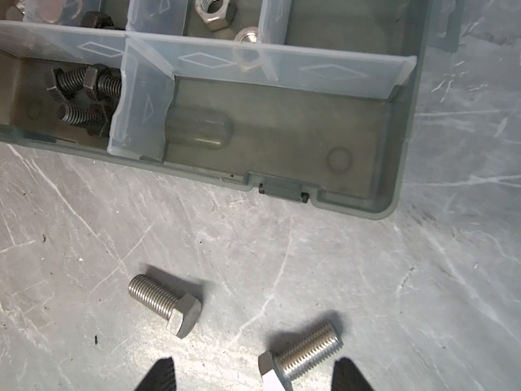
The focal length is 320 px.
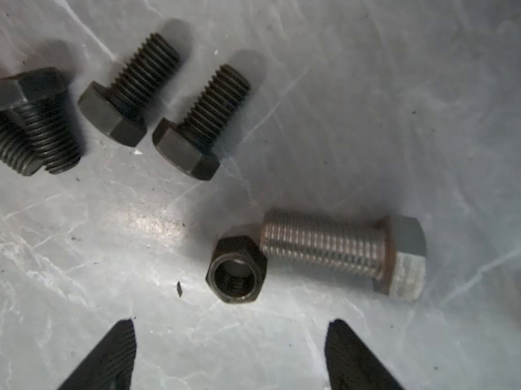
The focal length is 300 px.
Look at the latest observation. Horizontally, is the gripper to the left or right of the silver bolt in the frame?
left
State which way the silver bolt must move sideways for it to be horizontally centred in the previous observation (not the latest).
right
